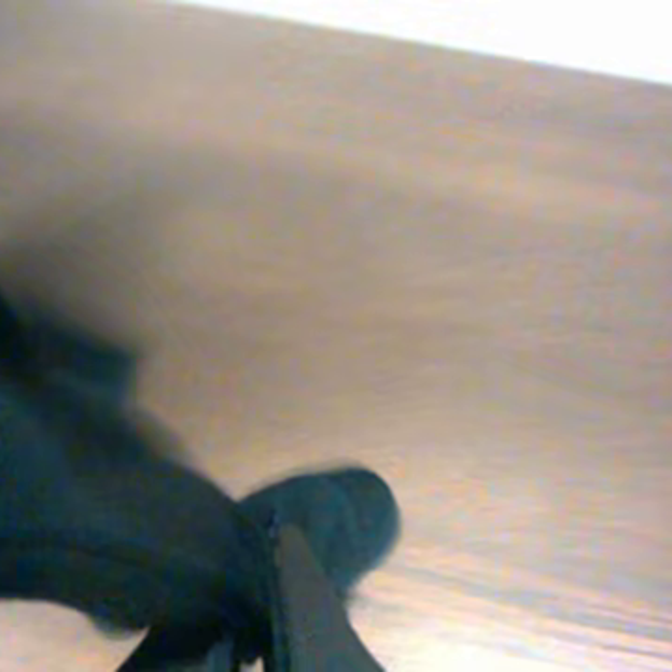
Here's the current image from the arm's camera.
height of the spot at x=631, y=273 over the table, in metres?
About 0.000 meters
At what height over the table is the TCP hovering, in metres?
About 0.263 meters
